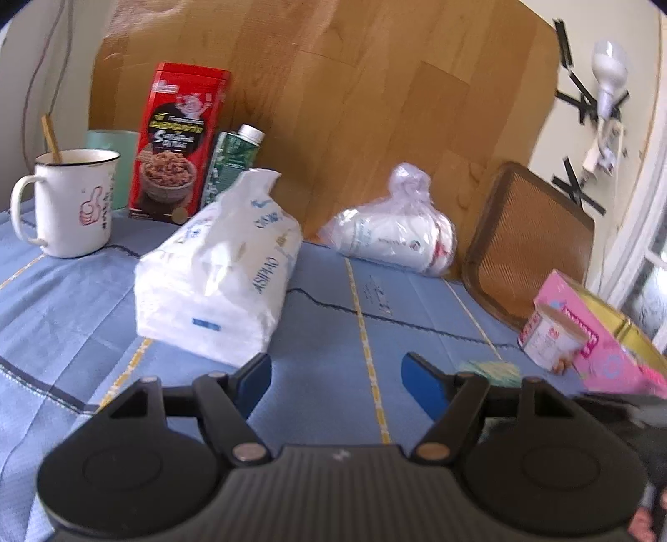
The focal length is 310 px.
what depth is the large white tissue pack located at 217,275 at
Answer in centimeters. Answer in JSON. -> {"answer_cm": 14.9}
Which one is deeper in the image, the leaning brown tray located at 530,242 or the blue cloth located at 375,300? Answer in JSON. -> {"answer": "leaning brown tray"}
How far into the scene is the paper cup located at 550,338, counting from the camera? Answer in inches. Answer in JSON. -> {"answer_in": 11.2}
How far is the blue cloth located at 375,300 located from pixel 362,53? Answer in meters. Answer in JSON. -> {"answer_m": 0.347}
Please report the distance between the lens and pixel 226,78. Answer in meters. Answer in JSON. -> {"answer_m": 0.261}
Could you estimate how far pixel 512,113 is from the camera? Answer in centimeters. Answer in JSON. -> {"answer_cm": 40.7}
